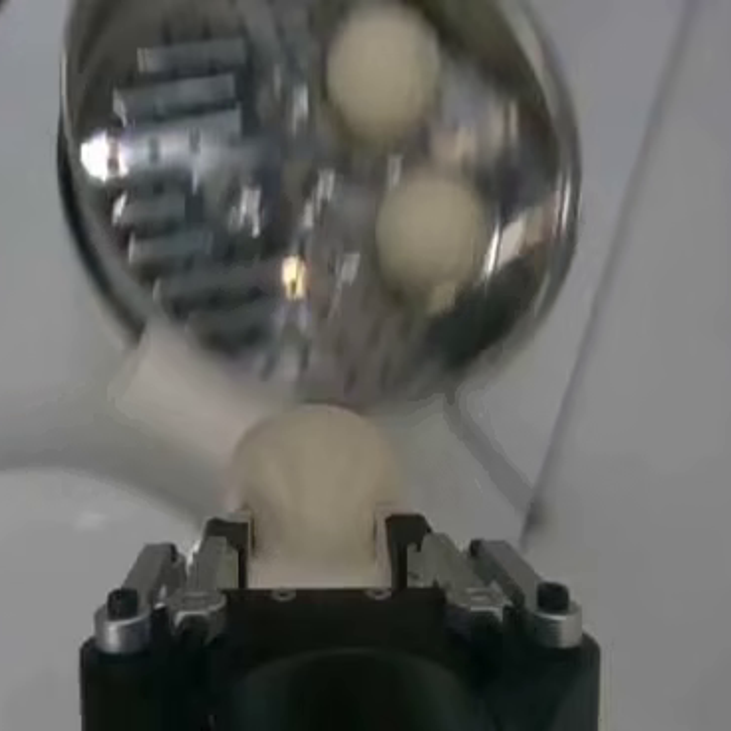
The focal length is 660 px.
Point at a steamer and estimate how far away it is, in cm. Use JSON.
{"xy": [243, 221], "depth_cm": 39.1}
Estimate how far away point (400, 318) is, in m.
0.42
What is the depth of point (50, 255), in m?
0.50
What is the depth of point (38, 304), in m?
0.49
